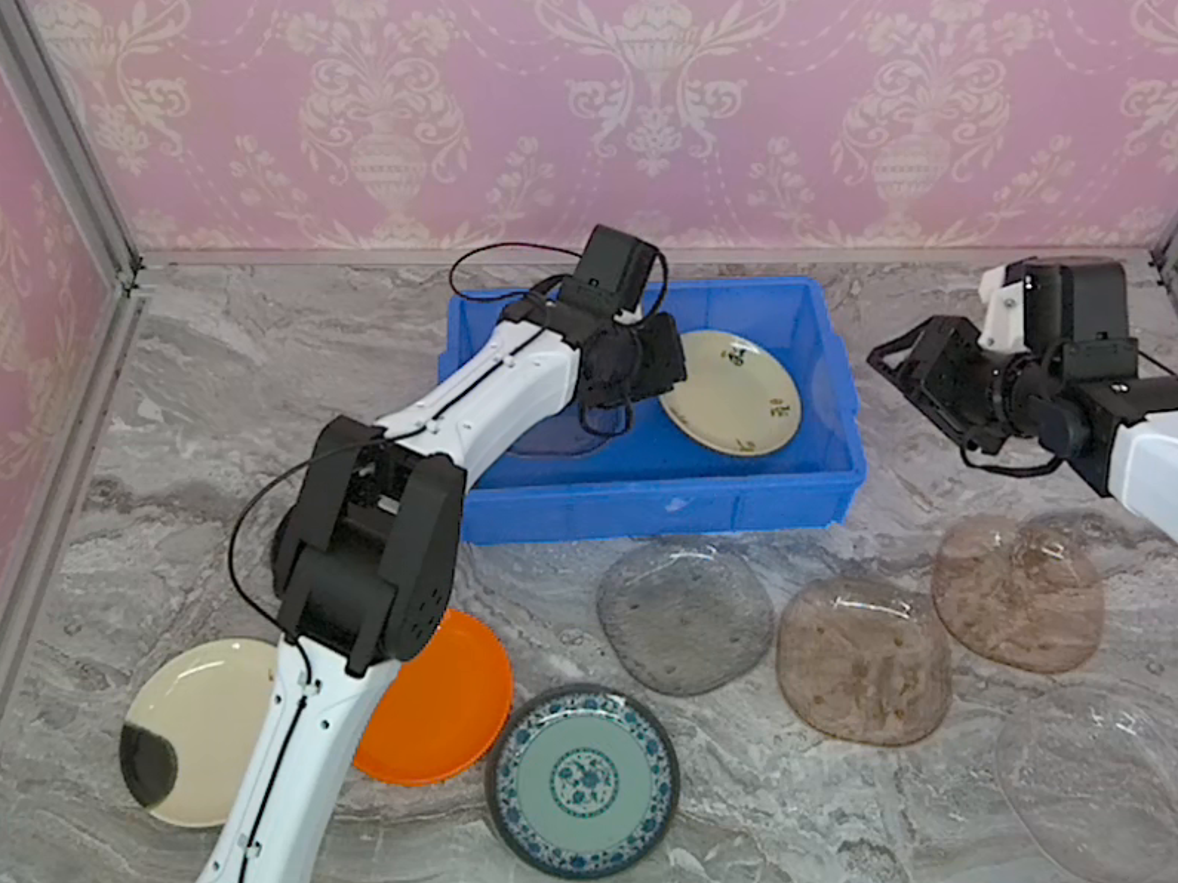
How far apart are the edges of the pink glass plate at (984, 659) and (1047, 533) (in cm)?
13.6
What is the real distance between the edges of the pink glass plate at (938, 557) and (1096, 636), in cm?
14.3
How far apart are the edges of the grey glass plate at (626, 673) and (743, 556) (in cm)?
15.0
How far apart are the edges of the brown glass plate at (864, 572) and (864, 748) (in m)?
0.15
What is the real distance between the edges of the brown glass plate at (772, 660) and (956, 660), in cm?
15.4
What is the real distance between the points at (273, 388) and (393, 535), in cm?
53.8
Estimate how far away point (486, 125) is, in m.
1.13
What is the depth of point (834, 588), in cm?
97.8
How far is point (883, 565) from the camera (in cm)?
99.2
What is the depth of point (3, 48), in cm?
102.4
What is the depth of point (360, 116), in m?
1.13
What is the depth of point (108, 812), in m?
0.86
